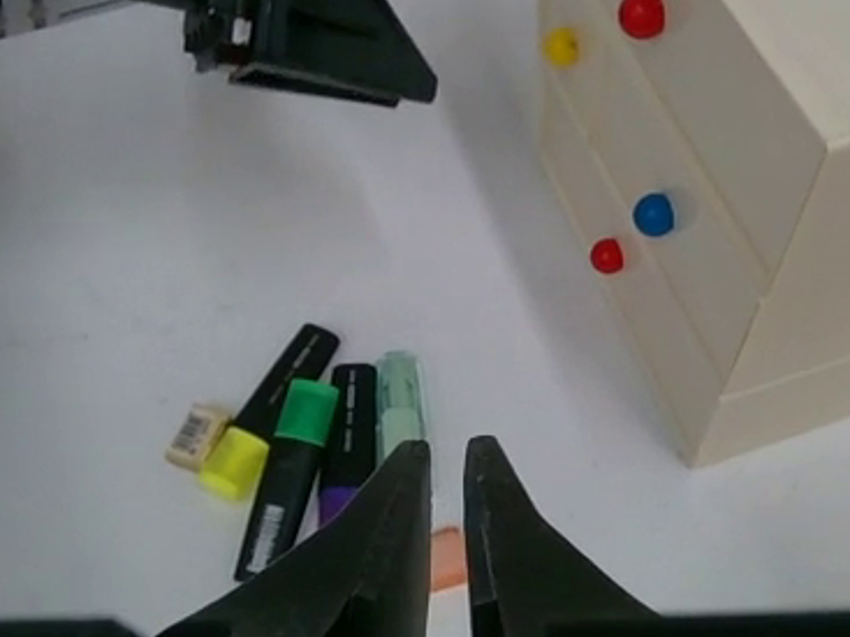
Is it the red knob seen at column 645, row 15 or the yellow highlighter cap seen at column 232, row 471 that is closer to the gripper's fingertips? The red knob
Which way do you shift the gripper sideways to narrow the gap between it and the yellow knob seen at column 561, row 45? Right
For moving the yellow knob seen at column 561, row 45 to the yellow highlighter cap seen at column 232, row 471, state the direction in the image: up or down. Down
